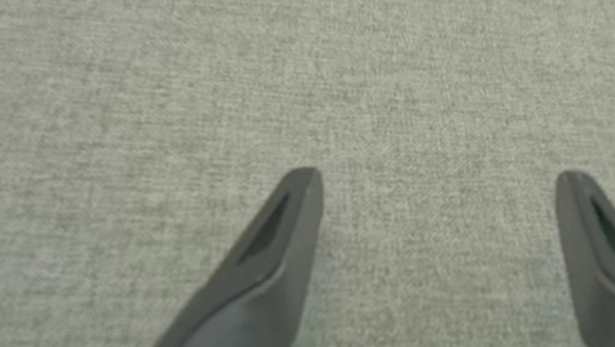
[request] depth of point x=229, y=112
Tell me briefly.
[reply] Depth: 134 millimetres.
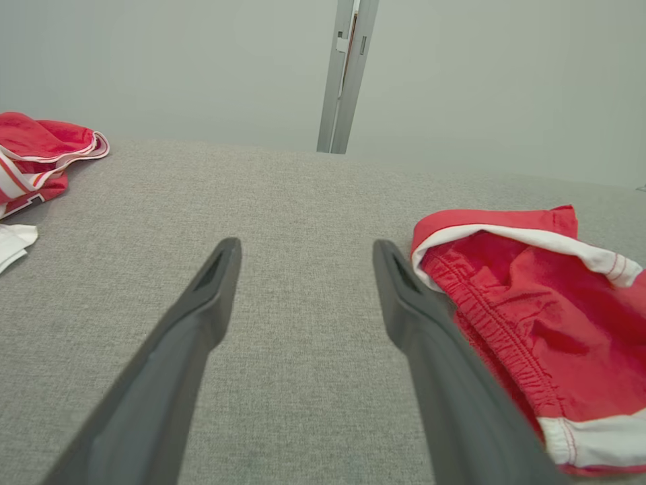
[request] depth of point x=360, y=273
Tell me briefly.
[reply] Depth: 264 millimetres.
